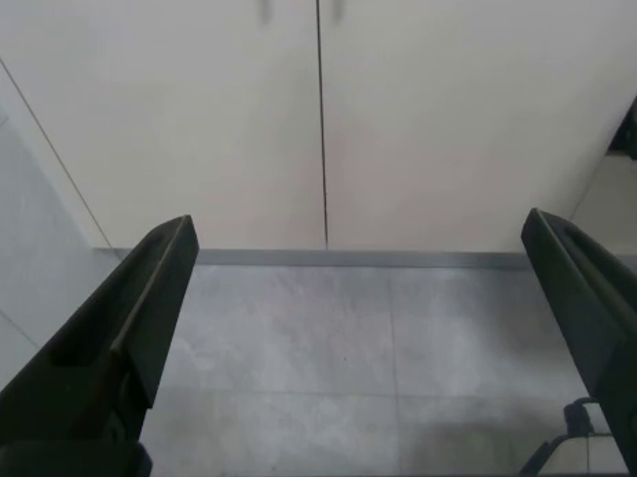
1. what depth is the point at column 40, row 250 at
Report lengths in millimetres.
732
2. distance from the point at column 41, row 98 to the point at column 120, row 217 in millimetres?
239
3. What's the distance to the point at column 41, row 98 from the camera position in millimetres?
630
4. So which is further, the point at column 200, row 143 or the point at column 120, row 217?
point at column 120, row 217
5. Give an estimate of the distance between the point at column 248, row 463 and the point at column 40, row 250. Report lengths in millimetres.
485
